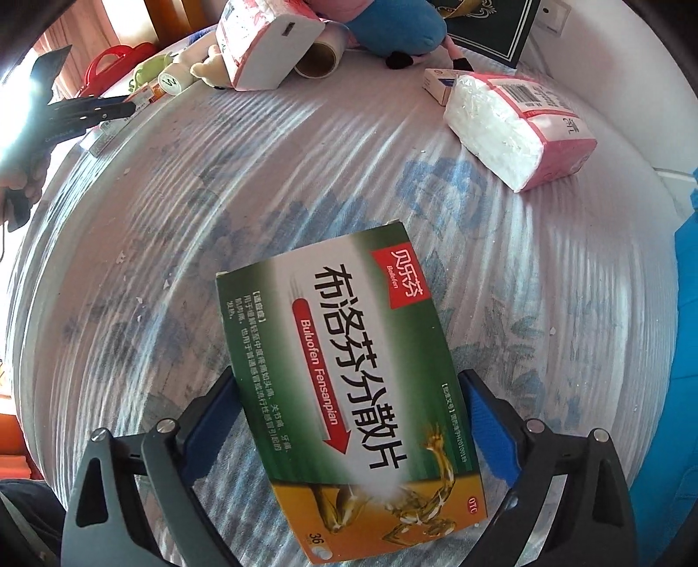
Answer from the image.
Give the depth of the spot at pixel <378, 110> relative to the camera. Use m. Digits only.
0.178
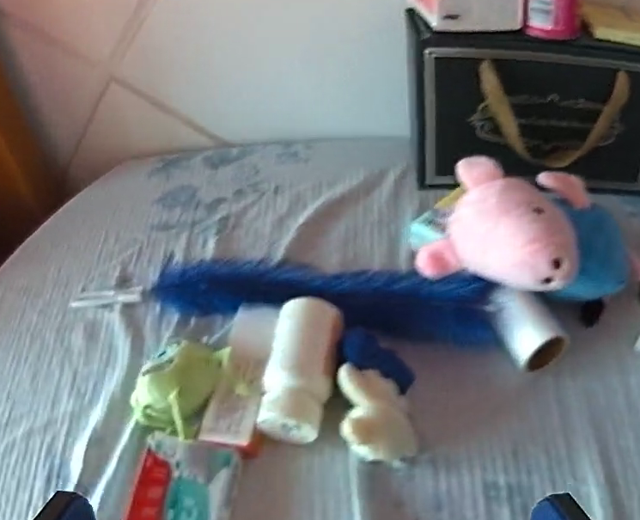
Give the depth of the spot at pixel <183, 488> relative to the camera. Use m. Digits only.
0.342
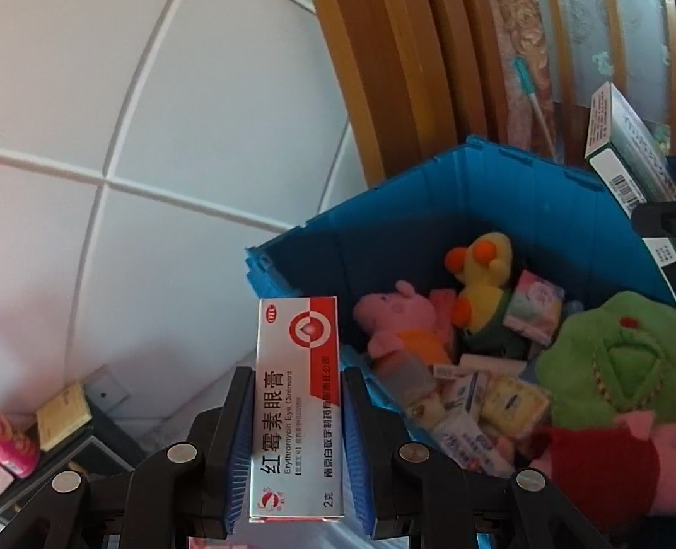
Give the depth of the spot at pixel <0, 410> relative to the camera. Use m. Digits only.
0.437
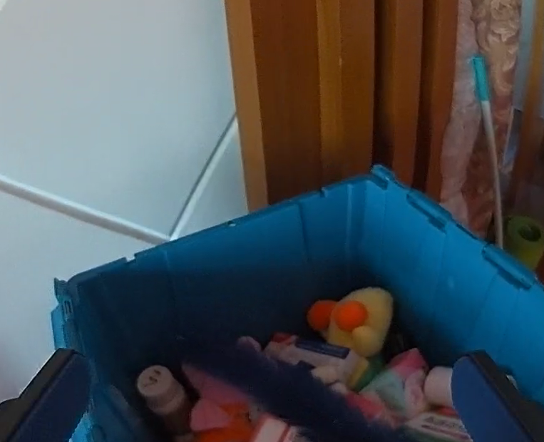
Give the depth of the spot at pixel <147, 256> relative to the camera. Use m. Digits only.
0.447
